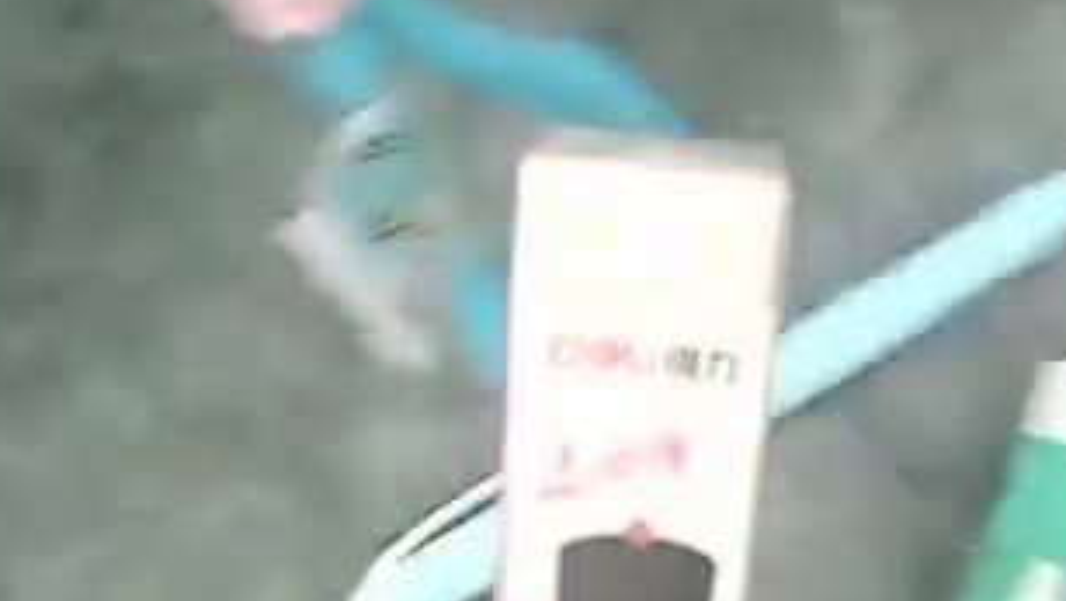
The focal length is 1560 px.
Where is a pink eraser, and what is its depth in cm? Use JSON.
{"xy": [647, 241], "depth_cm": 10.3}
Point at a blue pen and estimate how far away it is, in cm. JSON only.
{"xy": [439, 567], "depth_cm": 23.7}
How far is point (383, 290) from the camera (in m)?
0.235
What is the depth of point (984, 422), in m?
0.248
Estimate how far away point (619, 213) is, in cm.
10.2
